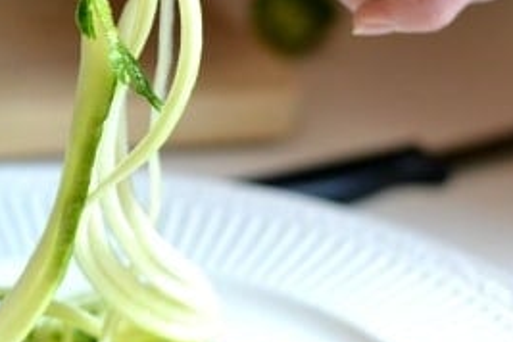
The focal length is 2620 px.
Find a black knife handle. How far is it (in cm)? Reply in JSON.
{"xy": [362, 175], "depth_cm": 100.1}
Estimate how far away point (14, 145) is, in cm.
103.1
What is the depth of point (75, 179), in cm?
78.5
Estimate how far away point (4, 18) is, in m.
1.132
